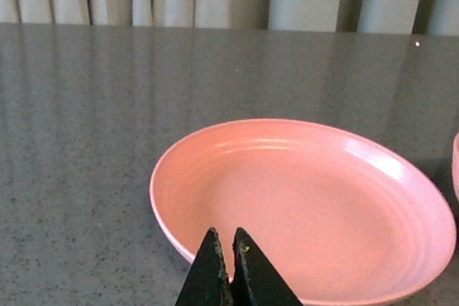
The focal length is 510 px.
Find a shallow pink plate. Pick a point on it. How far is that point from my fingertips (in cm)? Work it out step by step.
Where the fingertips would meet: at (214, 236), depth ~ 10.2 cm
Shallow pink plate: at (354, 226), depth ~ 34.1 cm
Forward = object depth - fingertip depth = 34.1 - 10.2 = 23.9 cm
Right of the fingertips ~ 11.6 cm
Down from the fingertips ~ 4.4 cm
Straight-line distance = sqrt(forward**2 + right**2 + down**2) = sqrt(23.9**2 + 11.6**2 + 4.4**2) = 26.9 cm
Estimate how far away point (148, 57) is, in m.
0.630
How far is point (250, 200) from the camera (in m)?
0.365
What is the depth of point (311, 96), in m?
0.537
